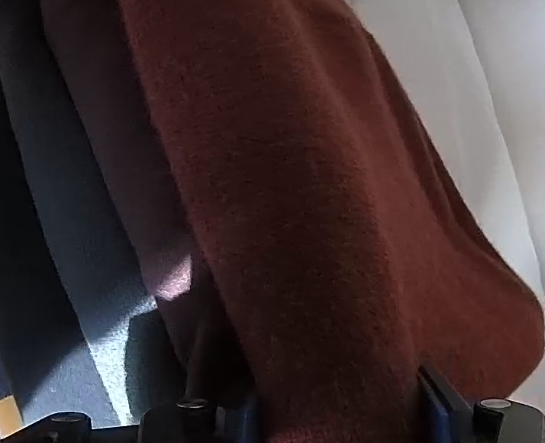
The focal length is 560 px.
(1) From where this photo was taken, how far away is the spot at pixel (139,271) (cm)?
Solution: Close to 16.7cm.
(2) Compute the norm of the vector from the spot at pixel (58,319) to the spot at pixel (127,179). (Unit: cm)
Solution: That's roughly 5.8cm.
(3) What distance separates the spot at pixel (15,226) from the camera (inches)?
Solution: Roughly 8.0in from the viewpoint.
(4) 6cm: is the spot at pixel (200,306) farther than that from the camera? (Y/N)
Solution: Y
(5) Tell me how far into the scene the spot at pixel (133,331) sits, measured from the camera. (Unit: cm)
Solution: 16.6cm from the camera.
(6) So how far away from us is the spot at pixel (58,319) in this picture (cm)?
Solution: It's 18.9cm away.
